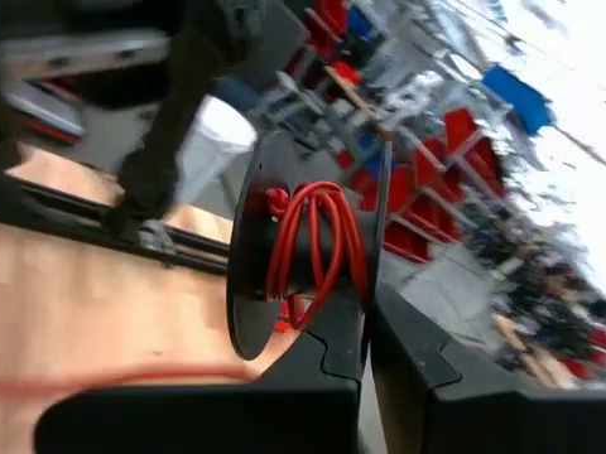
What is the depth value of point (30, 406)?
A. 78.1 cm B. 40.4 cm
B.
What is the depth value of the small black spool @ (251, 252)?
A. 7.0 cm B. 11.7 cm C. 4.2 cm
B.
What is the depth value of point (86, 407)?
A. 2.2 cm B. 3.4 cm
B.
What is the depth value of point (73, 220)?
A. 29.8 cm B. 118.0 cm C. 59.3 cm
C.
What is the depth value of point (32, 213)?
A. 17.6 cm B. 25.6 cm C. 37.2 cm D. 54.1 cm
D.
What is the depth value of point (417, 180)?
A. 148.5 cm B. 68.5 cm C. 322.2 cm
C.
